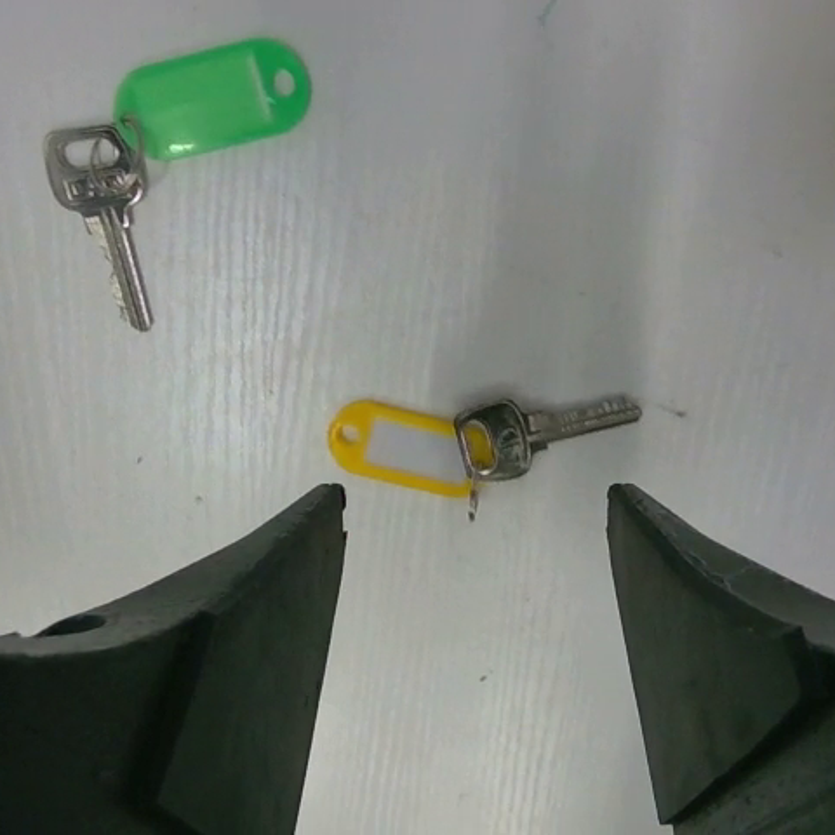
Direction check: does moving the yellow-tagged key seen at 402,447 to the green-tagged key seen at 232,94 mean going left or right in the image?
left
Toward the yellow-tagged key seen at 402,447: must the bare key seen at 96,190 shift left or right in the frame?
right
Is the green-tagged key seen at 232,94 down or up from the yellow-tagged key seen at 402,447 as it appears in the image?
up
